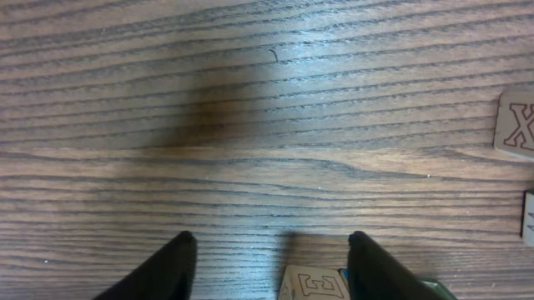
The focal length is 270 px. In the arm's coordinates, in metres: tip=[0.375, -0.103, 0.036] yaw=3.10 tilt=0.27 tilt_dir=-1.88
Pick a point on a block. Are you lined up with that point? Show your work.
Block: pixel (514, 127)
Spot straight below the gripper: (260, 201)
Error right in the image: about 0.120 m
Error up in the image: about 0.039 m
Image right, in the arm's axes = (cos(yaw), sin(yaw)) = (cos(3.10), sin(3.10)) = (-0.999, 0.042)
Image up, in the arm's axes = (-sin(yaw), cos(yaw)) = (-0.042, -0.999)
Move = error right * image right + error up * image up = 0.120 * (-0.999, 0.042) + 0.039 * (-0.042, -0.999) = (-0.122, -0.034) m
Target = tip + move = (0.375, -0.103) + (-0.122, -0.034) = (0.253, -0.137) m
Distance to move = sqrt((-0.122)^2 + (-0.034)^2) = 0.127 m
Lined up (within 0.02 m)? 0.127 >= 0.02, so no
